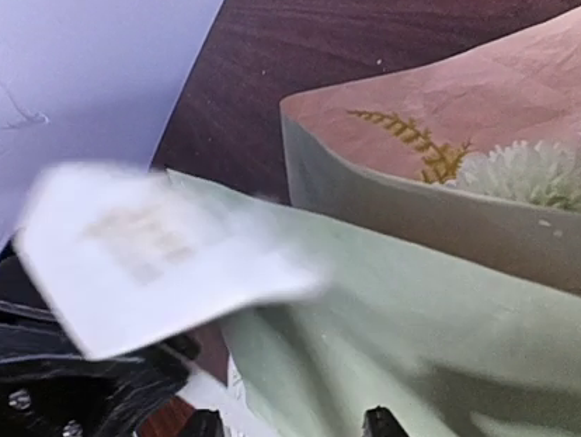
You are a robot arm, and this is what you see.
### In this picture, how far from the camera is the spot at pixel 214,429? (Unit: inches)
3.5

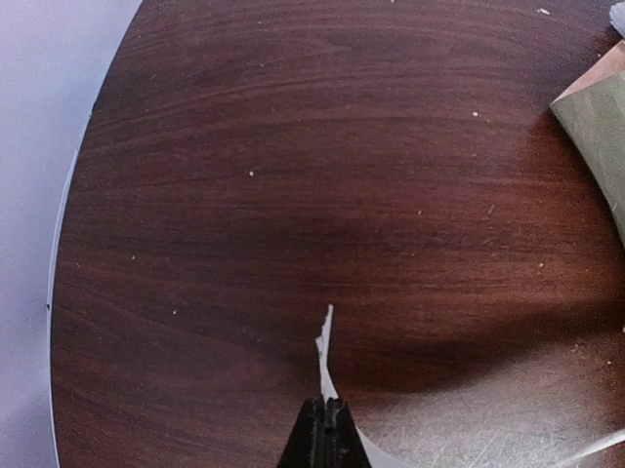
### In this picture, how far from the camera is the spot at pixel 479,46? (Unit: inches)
6.8

